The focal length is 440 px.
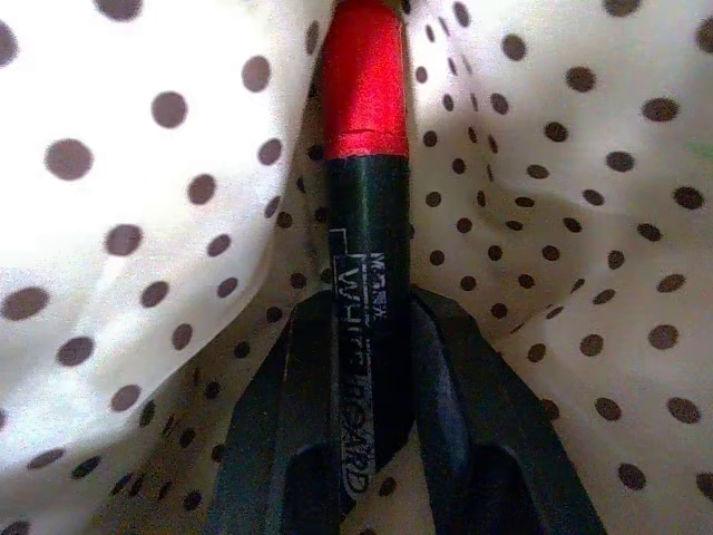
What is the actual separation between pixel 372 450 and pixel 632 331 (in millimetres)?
56

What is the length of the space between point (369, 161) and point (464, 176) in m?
0.029

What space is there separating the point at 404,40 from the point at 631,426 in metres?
0.088

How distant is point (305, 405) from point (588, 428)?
5.4 centimetres

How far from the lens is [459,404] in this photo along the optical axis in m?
0.065

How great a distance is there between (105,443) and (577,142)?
94mm

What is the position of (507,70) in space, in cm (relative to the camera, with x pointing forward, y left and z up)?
(7.5, -2.7, 3.4)

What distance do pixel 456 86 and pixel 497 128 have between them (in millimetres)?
15

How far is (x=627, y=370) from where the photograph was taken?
7.9 centimetres

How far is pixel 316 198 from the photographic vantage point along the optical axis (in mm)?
100

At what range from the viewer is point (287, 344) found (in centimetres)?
7.3

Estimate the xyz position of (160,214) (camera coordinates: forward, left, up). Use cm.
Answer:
(6.2, 2.7, 0.8)

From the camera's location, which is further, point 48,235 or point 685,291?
point 685,291

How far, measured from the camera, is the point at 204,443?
0.318ft

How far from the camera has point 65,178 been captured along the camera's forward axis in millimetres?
55

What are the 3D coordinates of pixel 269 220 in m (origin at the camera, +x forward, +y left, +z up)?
(0.080, 0.015, 0.009)

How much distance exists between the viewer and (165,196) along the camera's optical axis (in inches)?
2.41

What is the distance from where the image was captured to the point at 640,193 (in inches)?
2.99

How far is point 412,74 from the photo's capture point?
98 mm

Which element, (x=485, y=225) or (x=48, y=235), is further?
(x=485, y=225)

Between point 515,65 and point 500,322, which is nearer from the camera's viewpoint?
point 515,65
